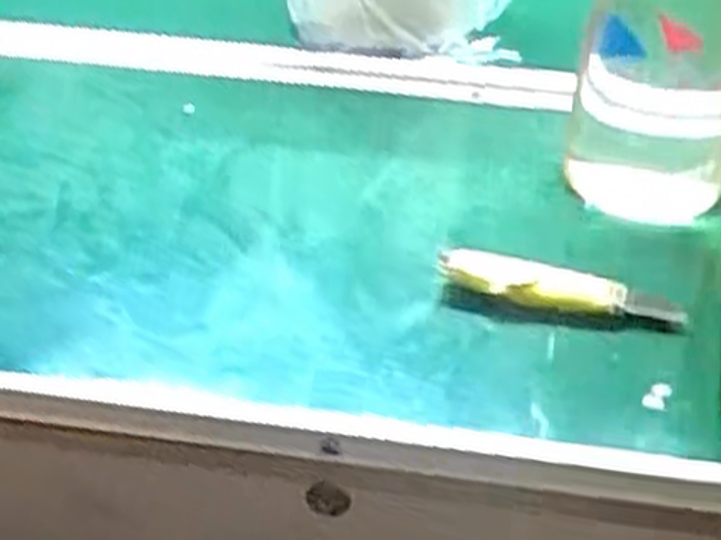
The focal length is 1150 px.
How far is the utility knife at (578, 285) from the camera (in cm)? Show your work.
Edges: (439, 263), (687, 318)
Actual size across the view ≈ 11.9 cm
Size in pixels = √((687 − 439)² + (318 − 263)²) = 254 px
Distance = focal length × actual size ÷ size in pixels = 1150 × 11.9 ÷ 254 = 53.9 cm
